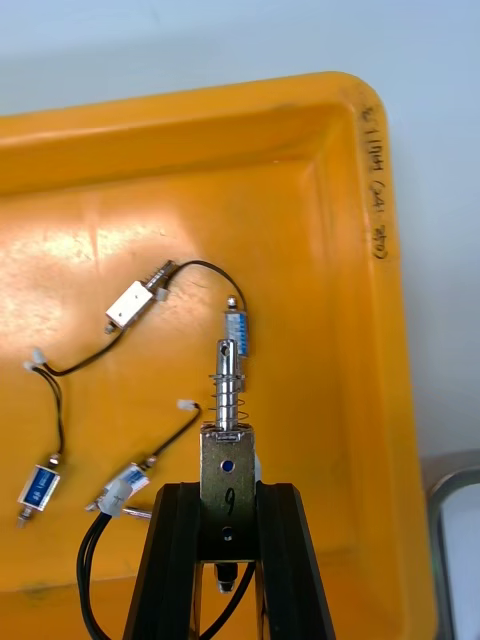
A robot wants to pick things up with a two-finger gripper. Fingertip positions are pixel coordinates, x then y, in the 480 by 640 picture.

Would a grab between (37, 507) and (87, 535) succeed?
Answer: No

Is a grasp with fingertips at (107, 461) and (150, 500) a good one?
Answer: Yes

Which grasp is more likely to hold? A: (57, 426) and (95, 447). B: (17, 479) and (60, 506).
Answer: B

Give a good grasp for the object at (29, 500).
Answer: [[14, 478], [64, 506]]

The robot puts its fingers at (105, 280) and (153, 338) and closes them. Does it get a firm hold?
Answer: Yes

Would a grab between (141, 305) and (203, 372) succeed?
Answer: No

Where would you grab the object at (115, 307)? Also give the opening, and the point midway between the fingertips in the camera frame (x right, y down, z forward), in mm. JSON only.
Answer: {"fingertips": [[127, 271], [166, 316]], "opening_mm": 38, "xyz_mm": [-54, -11, 256]}

